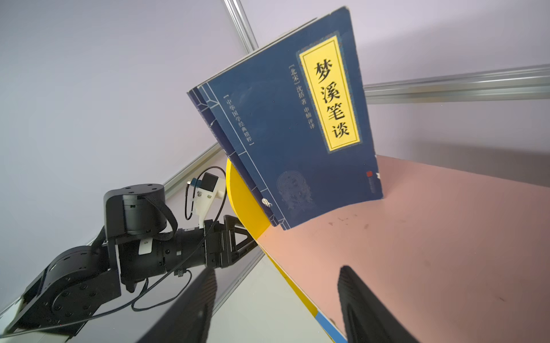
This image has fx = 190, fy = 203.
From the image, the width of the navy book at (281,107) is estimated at 5 inches.
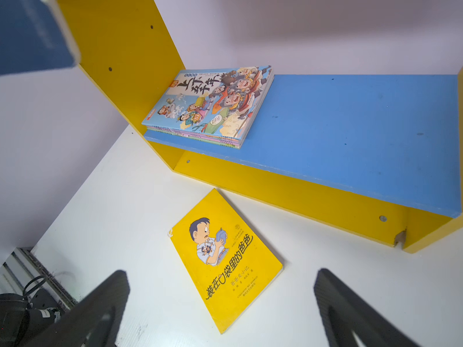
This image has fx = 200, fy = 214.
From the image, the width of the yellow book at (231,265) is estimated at 6 inches.
